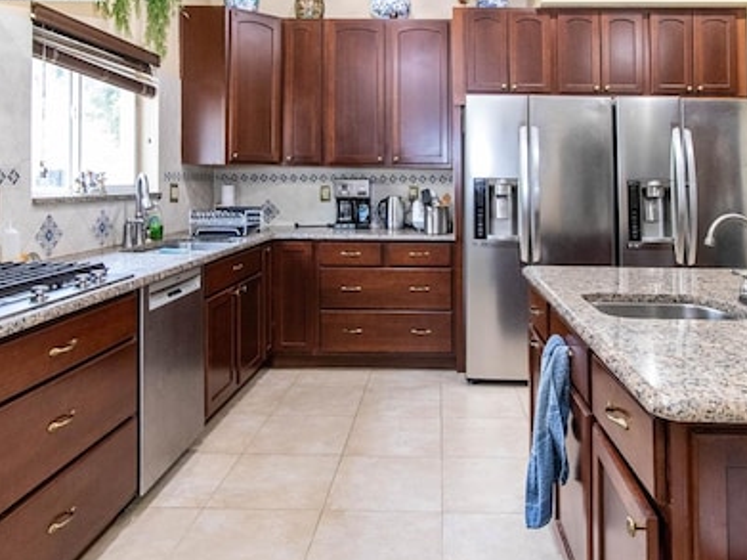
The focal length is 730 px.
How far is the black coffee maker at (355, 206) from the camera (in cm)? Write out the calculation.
Edge pixels: (353, 177), (353, 227)
Actual size ≈ 36.7 cm
Size in the image = 227 - 177 = 50 px
Depth = focal length × actual size / size in the image = 730 × 36.7 / 50 = 535.8 cm
